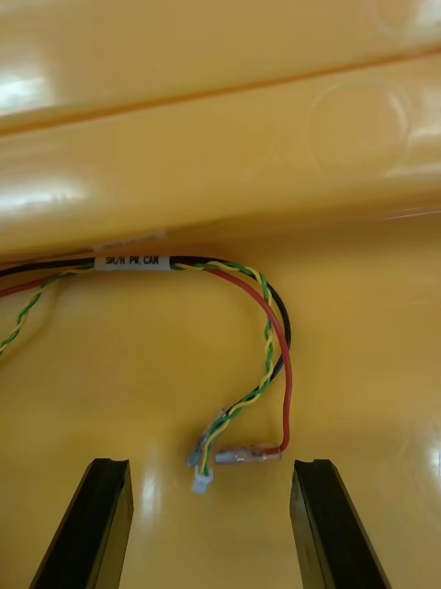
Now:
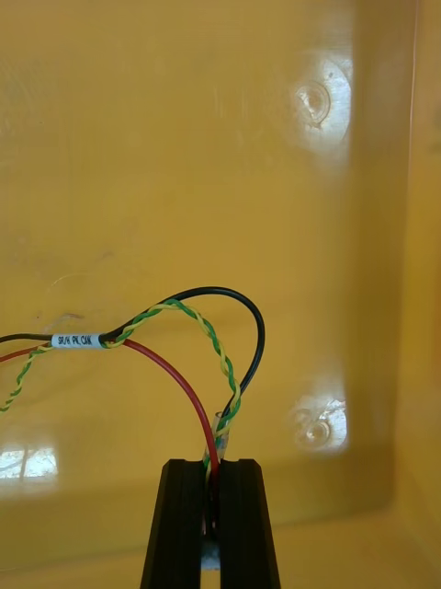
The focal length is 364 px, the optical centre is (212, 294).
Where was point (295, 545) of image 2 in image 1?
out of view
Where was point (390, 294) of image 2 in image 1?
out of view
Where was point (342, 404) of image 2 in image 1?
out of view
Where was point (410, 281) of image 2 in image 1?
out of view
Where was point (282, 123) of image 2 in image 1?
out of view
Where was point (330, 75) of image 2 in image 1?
out of view
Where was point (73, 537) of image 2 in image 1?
out of view
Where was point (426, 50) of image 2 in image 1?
out of view
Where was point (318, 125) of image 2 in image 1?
out of view
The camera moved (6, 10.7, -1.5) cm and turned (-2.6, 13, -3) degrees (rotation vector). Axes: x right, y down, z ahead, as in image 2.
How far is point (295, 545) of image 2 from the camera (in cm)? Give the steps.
Same point in image 1: out of view, so can't triangulate
Estimated depth ≈ 19.2 cm
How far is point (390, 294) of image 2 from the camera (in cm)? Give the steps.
Same point in image 1: out of view, so can't triangulate
Estimated depth ≈ 17.5 cm
